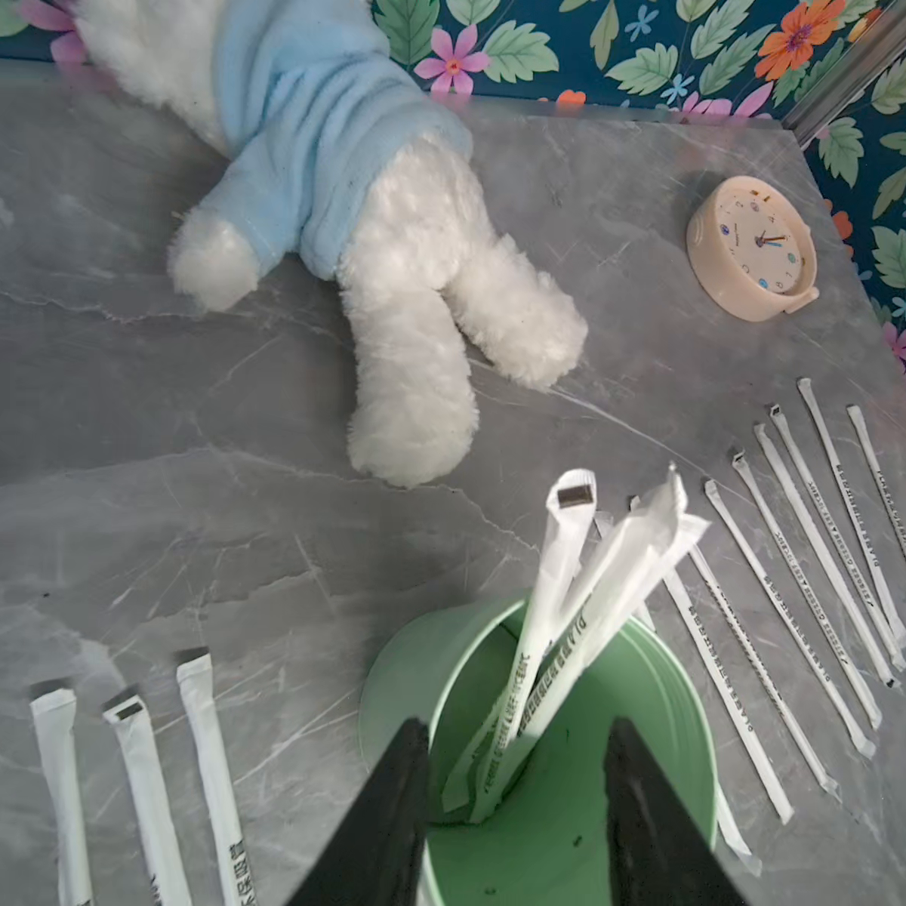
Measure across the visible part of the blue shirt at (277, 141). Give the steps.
Real size ≈ 12.2 cm
Opposite edges: (202, 207), (387, 46)
Size in the image = √((387 − 202)² + (207 − 46)²) = 245 px
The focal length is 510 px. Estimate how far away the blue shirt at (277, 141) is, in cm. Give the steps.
Distance = focal length × real size / size in the image = 510 × 12.2 / 245 = 25.4 cm
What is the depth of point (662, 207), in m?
0.485
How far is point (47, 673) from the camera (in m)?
0.231
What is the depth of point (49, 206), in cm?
28.5
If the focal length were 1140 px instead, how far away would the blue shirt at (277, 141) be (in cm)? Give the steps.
Distance = focal length × real size / size in the image = 1140 × 12.2 / 245 = 56.8 cm
